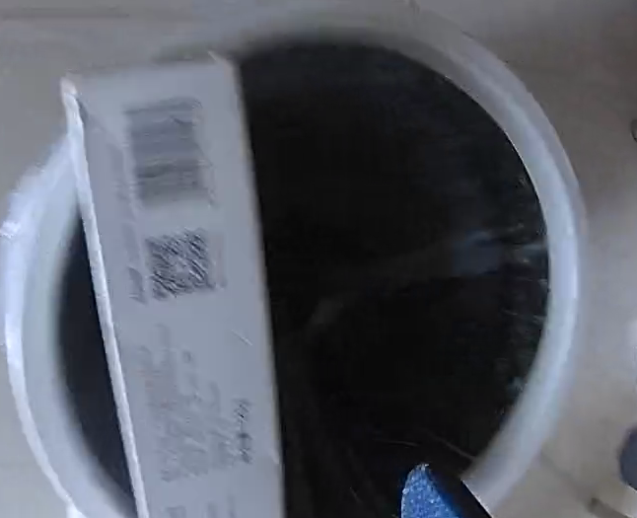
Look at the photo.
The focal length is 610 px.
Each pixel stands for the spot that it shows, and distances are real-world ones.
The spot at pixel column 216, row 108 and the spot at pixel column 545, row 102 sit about 52.0 centimeters from each other.
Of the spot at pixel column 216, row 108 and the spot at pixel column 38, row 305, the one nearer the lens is the spot at pixel column 216, row 108.
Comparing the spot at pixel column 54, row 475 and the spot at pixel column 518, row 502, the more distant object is the spot at pixel column 518, row 502.
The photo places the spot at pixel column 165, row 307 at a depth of 15.7 centimeters.
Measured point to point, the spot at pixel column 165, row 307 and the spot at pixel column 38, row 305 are 6.2 centimeters apart.
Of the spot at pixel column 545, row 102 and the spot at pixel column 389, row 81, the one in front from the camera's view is the spot at pixel column 389, row 81.
